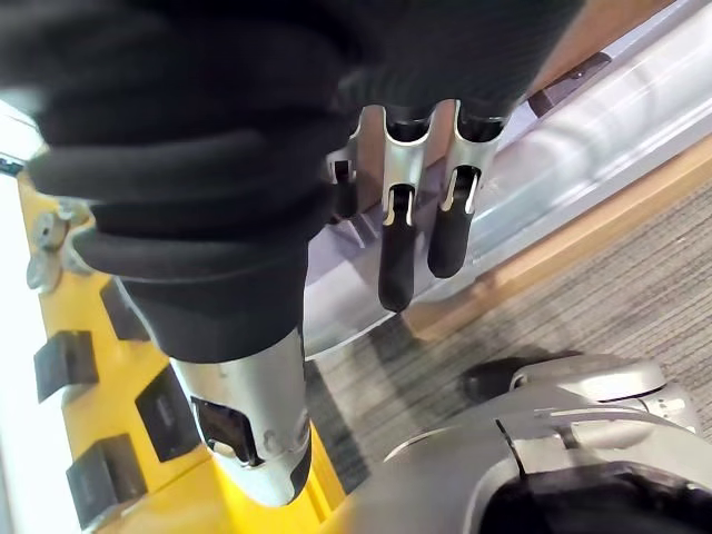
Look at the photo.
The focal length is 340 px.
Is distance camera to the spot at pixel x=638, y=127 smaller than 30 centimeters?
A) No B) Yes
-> B
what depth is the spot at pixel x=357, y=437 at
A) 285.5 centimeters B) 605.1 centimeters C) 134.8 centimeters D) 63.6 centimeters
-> D
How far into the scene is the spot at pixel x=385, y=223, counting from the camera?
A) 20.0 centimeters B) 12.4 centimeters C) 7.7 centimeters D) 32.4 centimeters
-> B
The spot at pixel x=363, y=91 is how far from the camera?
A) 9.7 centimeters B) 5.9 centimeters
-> B
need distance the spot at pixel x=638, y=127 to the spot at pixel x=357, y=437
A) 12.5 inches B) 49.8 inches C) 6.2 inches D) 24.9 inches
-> D
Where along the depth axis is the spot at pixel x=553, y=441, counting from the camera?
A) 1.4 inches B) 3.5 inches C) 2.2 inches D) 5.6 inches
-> B
